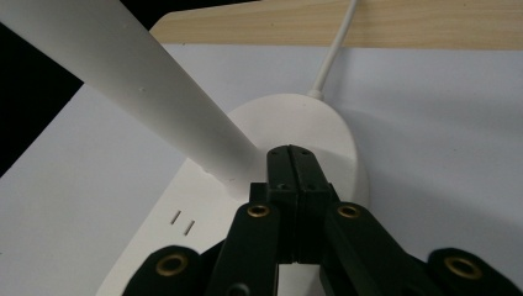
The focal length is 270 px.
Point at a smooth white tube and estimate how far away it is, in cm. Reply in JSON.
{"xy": [88, 33], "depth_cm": 6.2}
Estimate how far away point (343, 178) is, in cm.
10.9
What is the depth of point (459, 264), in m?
0.054
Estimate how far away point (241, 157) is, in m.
0.109
